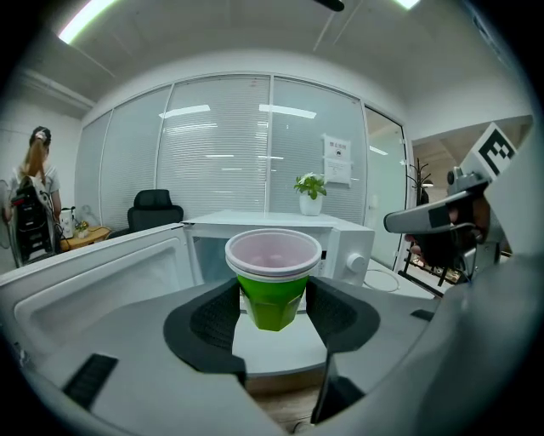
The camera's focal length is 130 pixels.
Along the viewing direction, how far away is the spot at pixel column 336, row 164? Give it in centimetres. 120.5 cm
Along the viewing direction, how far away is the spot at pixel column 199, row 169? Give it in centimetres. 105.7 cm
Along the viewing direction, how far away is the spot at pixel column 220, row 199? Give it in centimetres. 111.9 cm
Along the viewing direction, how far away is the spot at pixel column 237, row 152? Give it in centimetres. 108.0 cm
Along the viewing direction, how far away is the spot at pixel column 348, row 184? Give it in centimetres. 125.3 cm
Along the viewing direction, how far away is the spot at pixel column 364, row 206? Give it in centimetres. 131.7 cm
